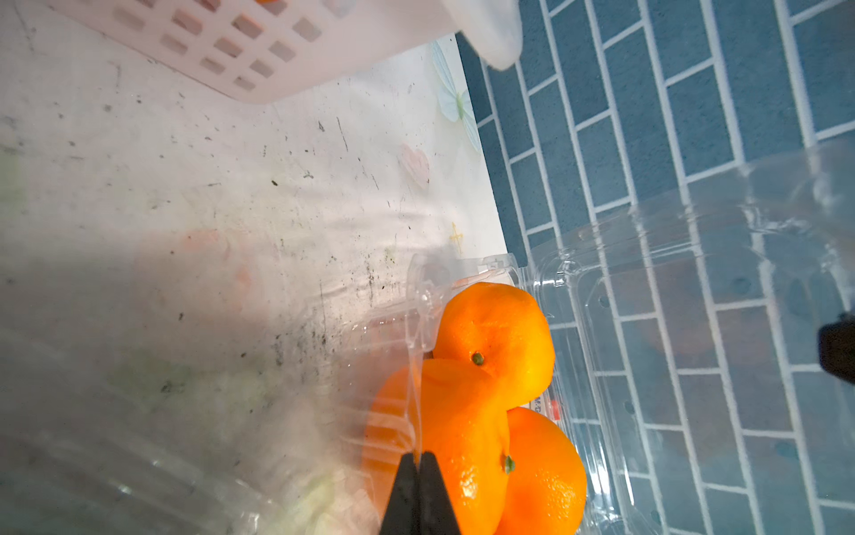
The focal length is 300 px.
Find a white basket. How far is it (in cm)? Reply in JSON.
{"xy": [259, 51], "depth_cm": 9.9}
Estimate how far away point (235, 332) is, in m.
0.111
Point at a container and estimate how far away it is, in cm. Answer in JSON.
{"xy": [687, 298], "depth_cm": 31.8}
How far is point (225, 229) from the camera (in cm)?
11.4
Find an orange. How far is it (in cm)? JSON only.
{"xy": [494, 327], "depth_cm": 15.1}
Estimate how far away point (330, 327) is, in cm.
14.3
